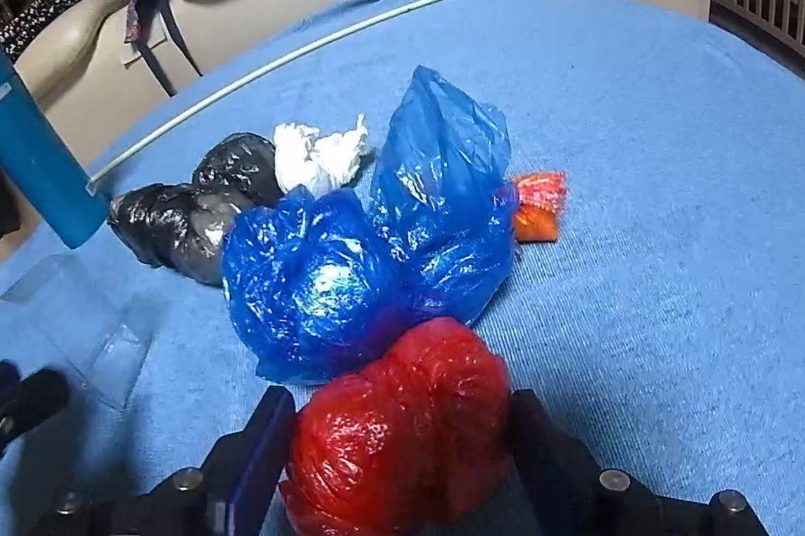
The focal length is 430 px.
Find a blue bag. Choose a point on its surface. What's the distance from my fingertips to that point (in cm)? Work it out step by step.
Where the fingertips would meet: at (398, 400), depth ≈ 12.9 cm
Blue bag: at (324, 282), depth ≈ 12.6 cm
Forward = object depth - fingertip depth = 12.6 - 12.9 = -0.3 cm
Right of the fingertips ≈ -2.2 cm
Down from the fingertips ≈ -3.6 cm
Straight-line distance = √(forward² + right² + down²) = √((-0.3)² + (-2.2)² + (-3.6)²) = 4.2 cm
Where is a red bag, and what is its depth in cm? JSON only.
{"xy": [397, 446], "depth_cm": 9.8}
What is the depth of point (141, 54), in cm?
57.6
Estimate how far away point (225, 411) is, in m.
0.17
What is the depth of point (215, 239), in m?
0.20
